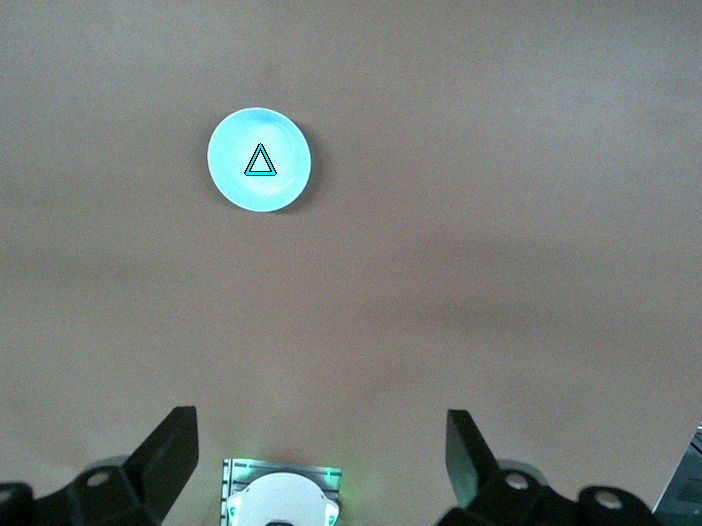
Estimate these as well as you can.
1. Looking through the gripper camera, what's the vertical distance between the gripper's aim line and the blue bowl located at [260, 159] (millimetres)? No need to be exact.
up: 149 millimetres
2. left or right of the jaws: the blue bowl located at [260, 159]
left
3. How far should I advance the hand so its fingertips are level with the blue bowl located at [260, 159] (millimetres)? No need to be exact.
~394 millimetres
